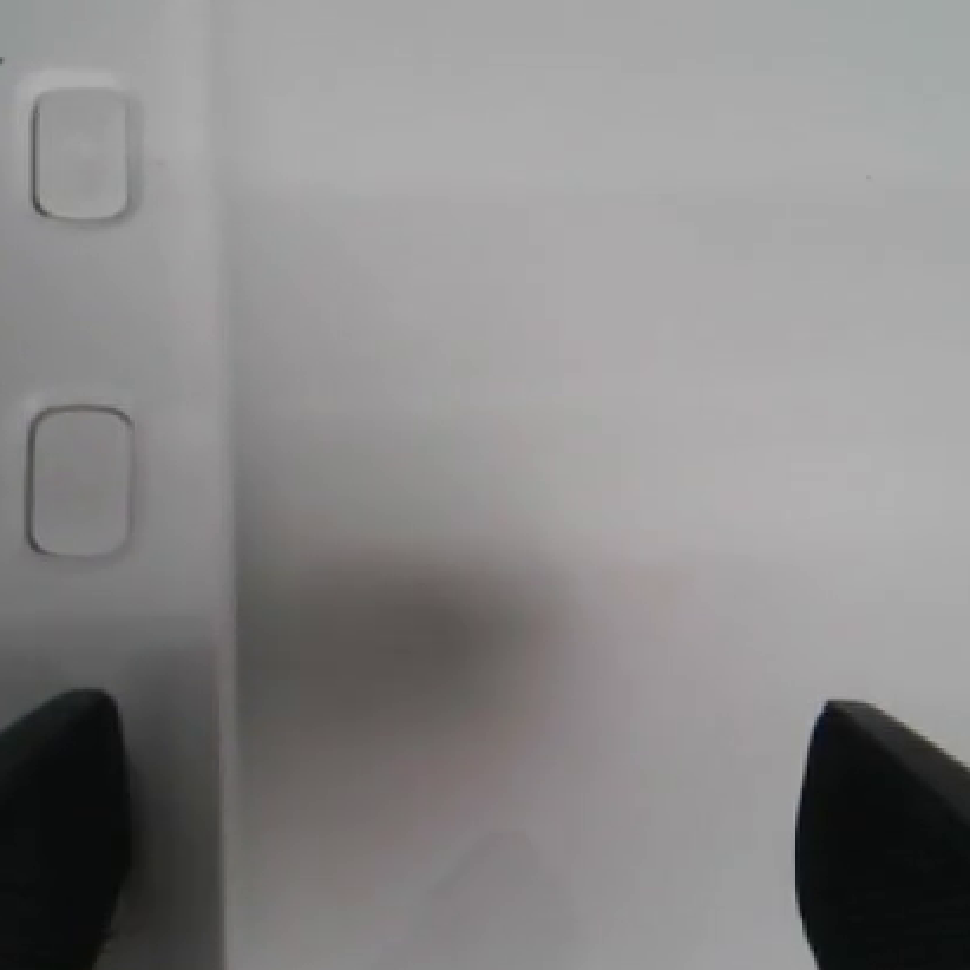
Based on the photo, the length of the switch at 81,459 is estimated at 17 mm.
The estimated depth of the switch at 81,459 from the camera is 129 mm.
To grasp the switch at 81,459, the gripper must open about 11 mm.
